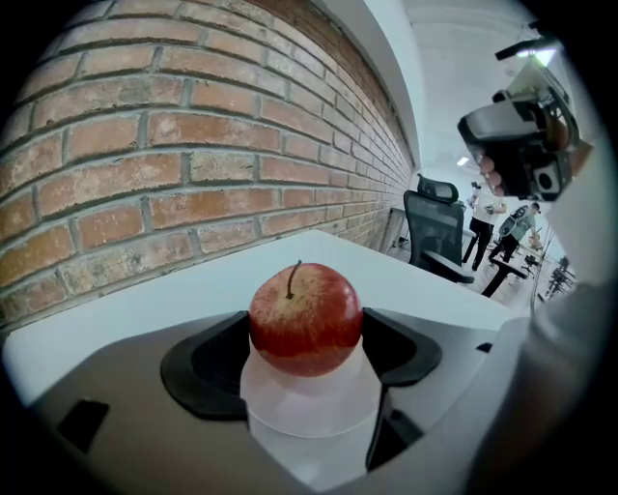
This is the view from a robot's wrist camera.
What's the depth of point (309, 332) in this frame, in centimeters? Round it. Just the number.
8
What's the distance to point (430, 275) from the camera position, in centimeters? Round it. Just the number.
25
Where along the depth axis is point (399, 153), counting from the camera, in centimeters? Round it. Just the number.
101
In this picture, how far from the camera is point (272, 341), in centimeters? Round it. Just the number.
8
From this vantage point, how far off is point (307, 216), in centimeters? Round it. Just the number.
39
